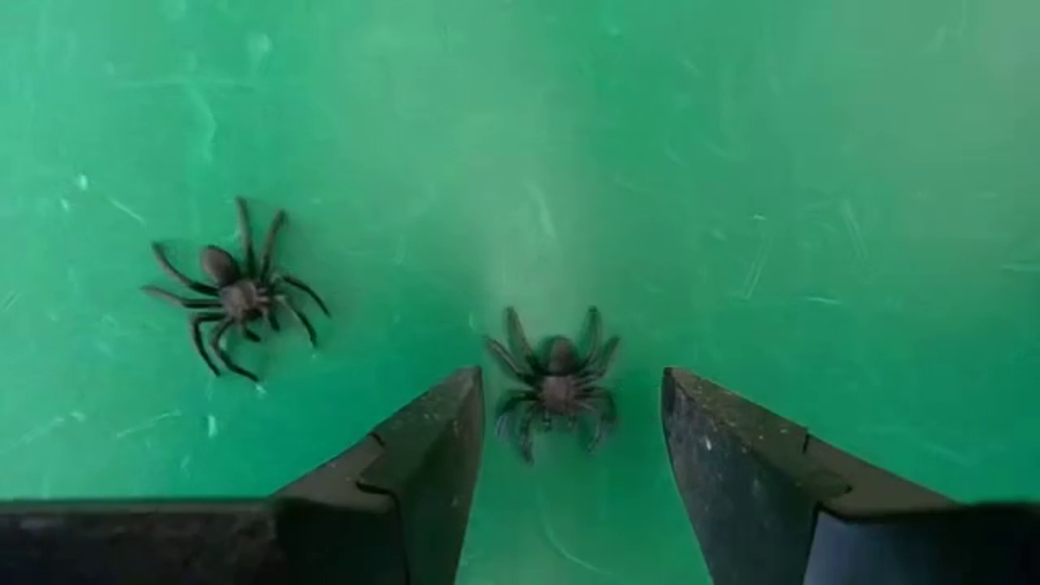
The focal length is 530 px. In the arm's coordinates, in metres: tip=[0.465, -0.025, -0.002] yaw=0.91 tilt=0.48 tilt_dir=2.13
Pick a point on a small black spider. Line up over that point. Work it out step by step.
Small black spider: at (554, 392)
Going straight down, the gripper lands at: (570, 388)
Offset right in the image ≈ -0.004 m
Offset up in the image ≈ 0.000 m
Image right, in the arm's axes = (cos(yaw), sin(yaw)) = (cos(0.91), sin(0.91)) = (0.614, 0.790)
Image up, in the arm's axes = (-sin(yaw), cos(yaw)) = (-0.790, 0.614)
Move = offset right · image right + offset up · image up = -0.004 · (0.614, 0.790) + 0.000 · (-0.790, 0.614) = (-0.002, -0.003) m
Goal = tip + move = (0.465, -0.025) + (-0.002, -0.003) = (0.463, -0.028) m
Length of the move = √((-0.002)² + (-0.003)²) = 0.004 m
Lined up to begin with (within 0.02 m)? 0.004 < 0.02, so yes
